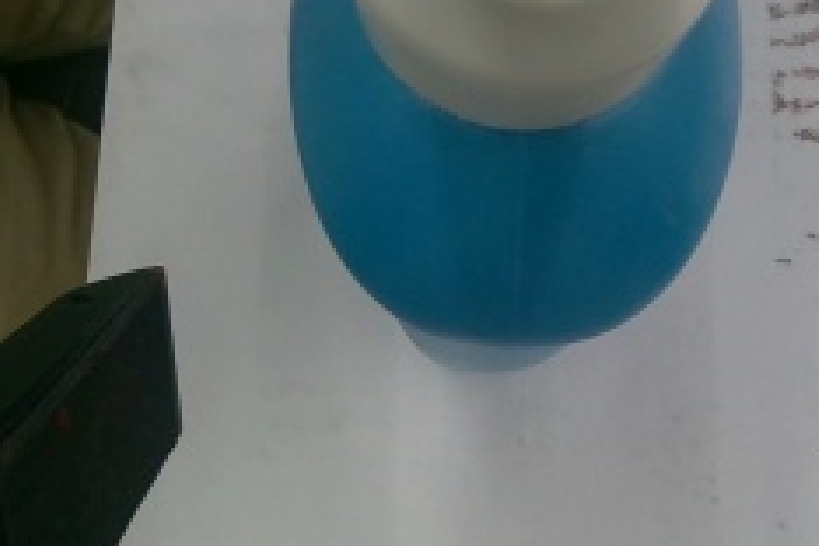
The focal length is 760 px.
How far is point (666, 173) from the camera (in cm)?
8.1
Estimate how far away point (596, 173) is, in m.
0.08
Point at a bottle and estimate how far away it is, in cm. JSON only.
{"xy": [512, 15], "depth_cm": 5.2}
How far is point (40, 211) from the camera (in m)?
0.38
